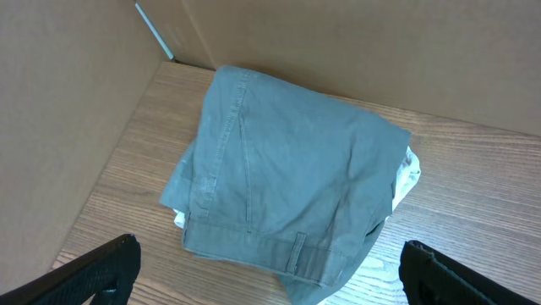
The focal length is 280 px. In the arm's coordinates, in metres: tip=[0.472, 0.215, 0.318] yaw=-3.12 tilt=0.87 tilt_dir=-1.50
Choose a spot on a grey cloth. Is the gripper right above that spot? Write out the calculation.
Grey cloth: at (288, 165)
Spot straight below the gripper: (282, 267)
Gap right in the image ~ 0.009 m
Gap up in the image ~ 0.119 m
Image right, in the arm's axes = (cos(yaw), sin(yaw)) = (cos(-3.12), sin(-3.12)) = (-1.000, -0.022)
Image up, in the arm's axes = (-sin(yaw), cos(yaw)) = (0.022, -1.000)
Move = gap right * image right + gap up * image up = 0.009 * (-1.000, -0.022) + 0.119 * (0.022, -1.000) = (-0.006, -0.119) m
Target = tip + move = (0.472, 0.215) + (-0.006, -0.119) = (0.466, 0.096) m
Distance to move = sqrt((-0.006)**2 + (-0.119)**2) = 0.119 m
Lined up (within 0.02 m)? 0.119 >= 0.02, so no
